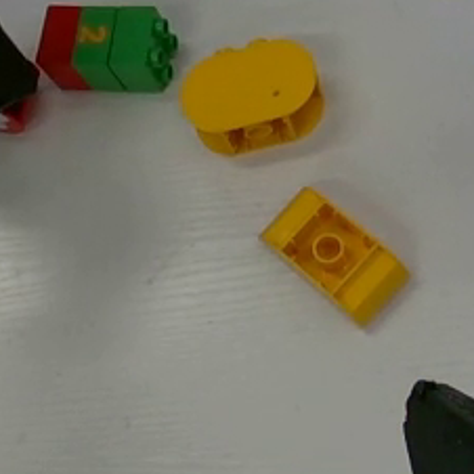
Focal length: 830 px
Q: Which word wrongly describes where the yellow oval lego at x=252, y=97 is relative to the flat yellow lego at x=334, y=254, right or left?
a) right
b) left
A: a) right
Q: A tight bounding box around the yellow oval lego at x=252, y=97 must grow to also include the flat yellow lego at x=334, y=254. Which side edge has to be pushed outward, the right or left one?
a) right
b) left
A: a) right
